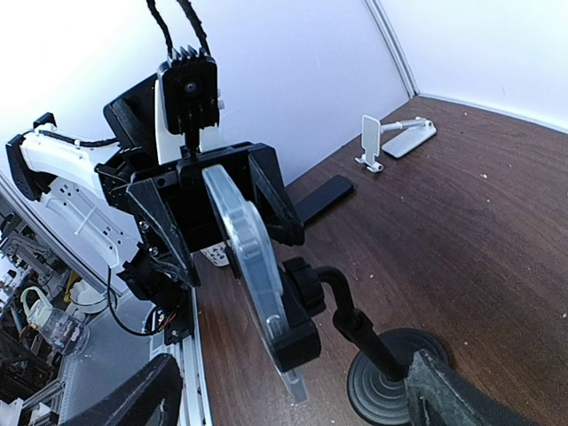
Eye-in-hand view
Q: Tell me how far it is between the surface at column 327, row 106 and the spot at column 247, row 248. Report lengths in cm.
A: Roughly 67.2 centimeters.
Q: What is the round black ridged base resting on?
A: The brown table
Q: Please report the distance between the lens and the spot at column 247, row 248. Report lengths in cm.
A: Roughly 10.4 centimeters.
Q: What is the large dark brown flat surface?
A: It is a wooden tabletop.
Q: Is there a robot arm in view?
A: Yes, on the left.
